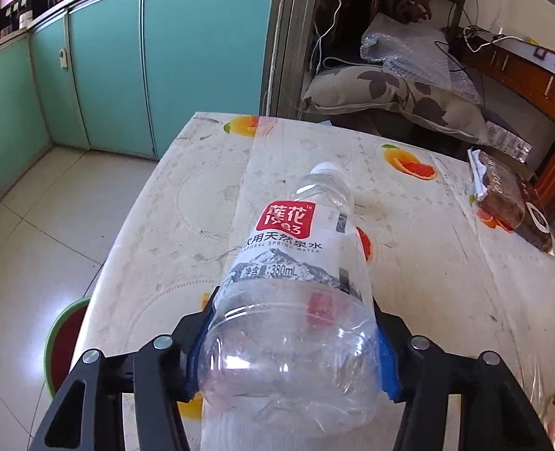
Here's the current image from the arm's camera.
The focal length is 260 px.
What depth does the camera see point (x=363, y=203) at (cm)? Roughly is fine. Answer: Approximately 21 cm
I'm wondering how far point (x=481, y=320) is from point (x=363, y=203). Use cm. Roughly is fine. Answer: Approximately 14 cm
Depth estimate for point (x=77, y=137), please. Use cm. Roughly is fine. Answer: Approximately 91 cm
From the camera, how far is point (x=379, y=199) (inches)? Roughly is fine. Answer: Approximately 8 in
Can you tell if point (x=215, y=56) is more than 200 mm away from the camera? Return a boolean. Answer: True
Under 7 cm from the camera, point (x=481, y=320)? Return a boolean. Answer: False
